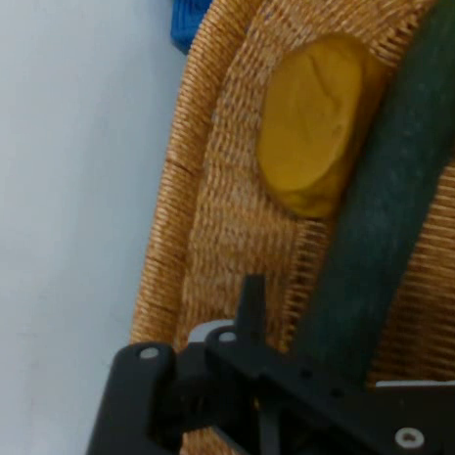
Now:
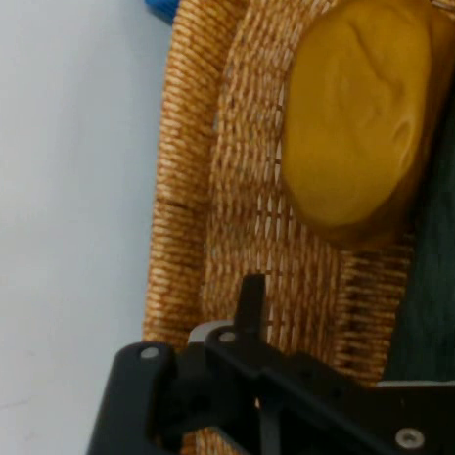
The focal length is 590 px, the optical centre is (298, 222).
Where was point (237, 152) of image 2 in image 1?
[226, 140]
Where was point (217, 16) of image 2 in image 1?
[222, 42]
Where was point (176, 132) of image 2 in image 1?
[185, 116]
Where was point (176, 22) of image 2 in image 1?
[193, 43]
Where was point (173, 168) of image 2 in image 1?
[180, 141]
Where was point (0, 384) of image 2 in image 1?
[18, 317]
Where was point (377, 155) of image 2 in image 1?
[320, 145]
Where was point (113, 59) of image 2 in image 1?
[140, 77]
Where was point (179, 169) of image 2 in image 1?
[184, 142]
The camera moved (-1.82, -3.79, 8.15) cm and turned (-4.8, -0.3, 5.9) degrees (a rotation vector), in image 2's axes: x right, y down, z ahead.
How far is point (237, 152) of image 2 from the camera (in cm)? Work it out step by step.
Same point in image 1: (226, 140)
Lens distortion: small
Corrected for the turn = (226, 140) rotated by (4.8, 0.3, -5.9) degrees = (217, 97)
Parallax in y = 97 - 152 = -55 px
Pixels from centre = 97 - 222 = -125 px
Depth = (focal length · move down - pixels from centre · move ahead) / parallax = (590 · (-3.79) - (-125) · 8.15) / (-55) = (-2236.1 - (-1018.75)) / (-55) = -1217.35 / (-55) = 22.1 cm
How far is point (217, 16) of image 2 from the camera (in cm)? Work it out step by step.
Same point in image 1: (222, 42)
Lens distortion: small
Corrected for the turn = (222, 42) rotated by (4.8, 0.3, -5.9) degrees = (202, -4)
Parallax in y = -4 - 16 = -20 px
Pixels from centre = -4 - 222 = -226 px
Depth = (focal length · move down - pixels from centre · move ahead) / parallax = (590 · (-3.79) - (-226) · 8.15) / (-20) = (-2236.1 - (-1841.9)) / (-20) = -394.2 / (-20) = 19.7 cm
